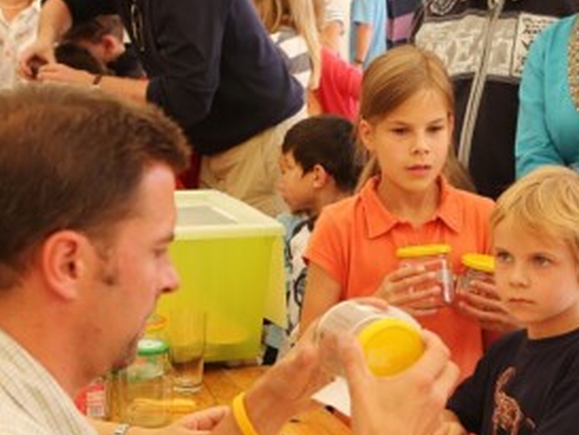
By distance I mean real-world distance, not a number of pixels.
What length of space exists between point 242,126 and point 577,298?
209cm

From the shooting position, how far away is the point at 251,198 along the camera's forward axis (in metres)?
4.10

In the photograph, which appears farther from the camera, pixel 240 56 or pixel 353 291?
pixel 240 56

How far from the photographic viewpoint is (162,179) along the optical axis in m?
1.19

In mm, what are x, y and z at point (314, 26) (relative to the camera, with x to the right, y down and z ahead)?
(105, -771, 4762)

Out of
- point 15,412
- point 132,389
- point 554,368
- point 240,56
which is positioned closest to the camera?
point 15,412

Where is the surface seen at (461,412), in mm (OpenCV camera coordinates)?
(339, 386, 2287)

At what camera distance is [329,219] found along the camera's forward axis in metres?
2.60

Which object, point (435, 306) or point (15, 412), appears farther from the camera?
point (435, 306)

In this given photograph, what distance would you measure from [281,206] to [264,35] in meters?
0.60

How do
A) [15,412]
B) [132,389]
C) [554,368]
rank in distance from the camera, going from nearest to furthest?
[15,412]
[554,368]
[132,389]

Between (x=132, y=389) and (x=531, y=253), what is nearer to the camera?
(x=531, y=253)

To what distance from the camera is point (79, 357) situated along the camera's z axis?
3.93ft

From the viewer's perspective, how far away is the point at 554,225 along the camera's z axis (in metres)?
2.09

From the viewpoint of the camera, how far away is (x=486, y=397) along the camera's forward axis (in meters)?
2.25

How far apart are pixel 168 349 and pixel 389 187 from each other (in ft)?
2.00

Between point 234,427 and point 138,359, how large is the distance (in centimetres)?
93

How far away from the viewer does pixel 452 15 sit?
2912mm

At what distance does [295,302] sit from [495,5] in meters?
0.97

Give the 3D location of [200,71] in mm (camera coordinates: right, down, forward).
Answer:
(-275, -457, 3723)

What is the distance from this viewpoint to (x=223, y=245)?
295 cm

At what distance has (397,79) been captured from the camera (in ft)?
8.41

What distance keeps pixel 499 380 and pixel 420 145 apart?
58 cm
